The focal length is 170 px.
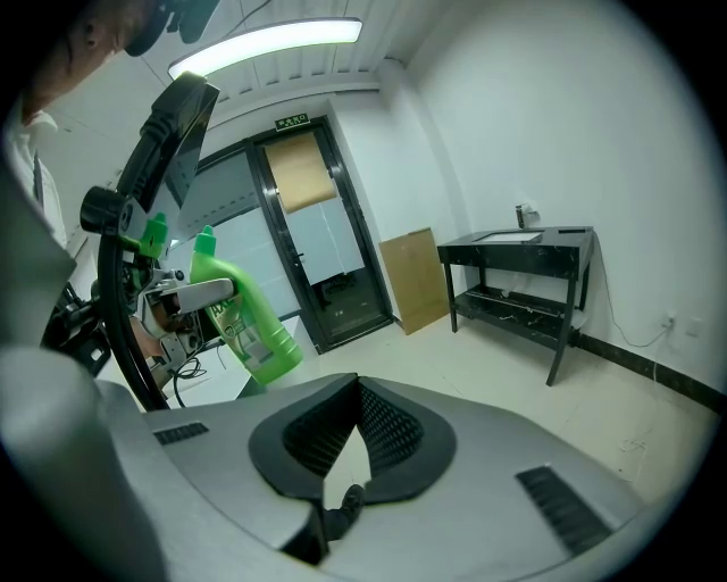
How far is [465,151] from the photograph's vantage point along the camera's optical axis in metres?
1.077

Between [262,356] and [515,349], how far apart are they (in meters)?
1.595

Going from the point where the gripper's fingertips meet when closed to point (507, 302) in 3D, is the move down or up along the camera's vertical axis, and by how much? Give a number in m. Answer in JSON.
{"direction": "down", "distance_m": 0.052}

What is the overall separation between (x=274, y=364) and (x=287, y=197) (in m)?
1.839

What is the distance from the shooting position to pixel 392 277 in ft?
5.280

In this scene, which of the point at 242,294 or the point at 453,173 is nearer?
the point at 242,294

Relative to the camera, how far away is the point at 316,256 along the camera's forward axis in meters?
1.767

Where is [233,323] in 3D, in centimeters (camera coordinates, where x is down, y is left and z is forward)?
(4.4, 16.3, 18.8)

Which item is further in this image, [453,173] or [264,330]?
[453,173]

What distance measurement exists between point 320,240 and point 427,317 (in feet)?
4.638

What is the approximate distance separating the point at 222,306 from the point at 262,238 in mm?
1734

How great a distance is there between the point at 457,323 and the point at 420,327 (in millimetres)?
386

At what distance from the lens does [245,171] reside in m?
1.431

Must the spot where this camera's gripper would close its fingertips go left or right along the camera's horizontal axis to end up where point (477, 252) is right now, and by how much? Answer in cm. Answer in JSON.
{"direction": "right", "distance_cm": 73.8}

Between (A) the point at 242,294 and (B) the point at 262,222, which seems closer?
(A) the point at 242,294

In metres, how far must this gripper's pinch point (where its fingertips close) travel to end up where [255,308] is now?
0.154

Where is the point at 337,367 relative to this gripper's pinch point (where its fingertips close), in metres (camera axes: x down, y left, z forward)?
(0.732, 0.220, 1.502)

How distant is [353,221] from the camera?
1.794m

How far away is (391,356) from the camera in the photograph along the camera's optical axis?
4.996ft

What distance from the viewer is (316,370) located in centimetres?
154.2

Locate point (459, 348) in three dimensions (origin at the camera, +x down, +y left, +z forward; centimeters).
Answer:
(50.7, -83.9, 130.0)

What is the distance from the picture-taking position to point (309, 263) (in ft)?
5.773

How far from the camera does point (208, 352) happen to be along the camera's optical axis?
1.523m

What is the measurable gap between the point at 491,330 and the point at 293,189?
236.9 cm

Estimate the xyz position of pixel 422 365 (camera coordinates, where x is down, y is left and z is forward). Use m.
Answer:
(0.625, -0.498, 1.286)

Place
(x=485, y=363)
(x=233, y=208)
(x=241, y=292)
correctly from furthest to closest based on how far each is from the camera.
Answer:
1. (x=233, y=208)
2. (x=485, y=363)
3. (x=241, y=292)

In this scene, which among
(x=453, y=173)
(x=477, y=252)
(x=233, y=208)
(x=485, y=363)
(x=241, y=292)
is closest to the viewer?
(x=241, y=292)
